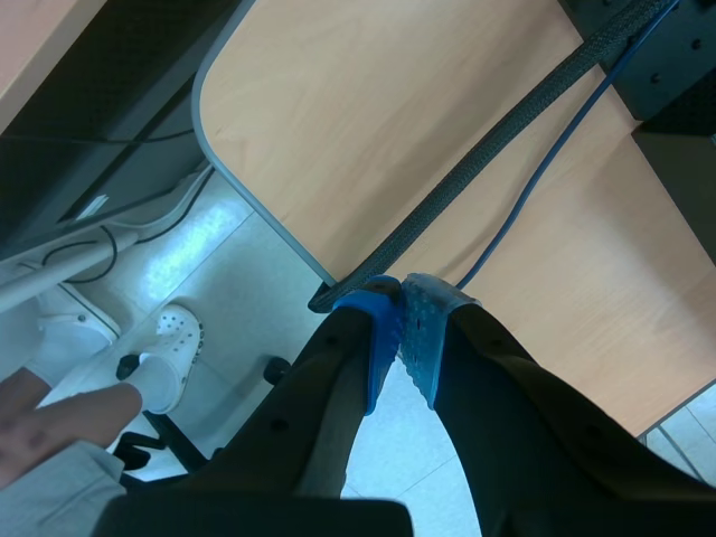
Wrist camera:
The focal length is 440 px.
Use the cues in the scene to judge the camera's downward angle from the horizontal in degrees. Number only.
72

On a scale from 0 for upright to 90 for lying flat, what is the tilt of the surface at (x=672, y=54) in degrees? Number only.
88

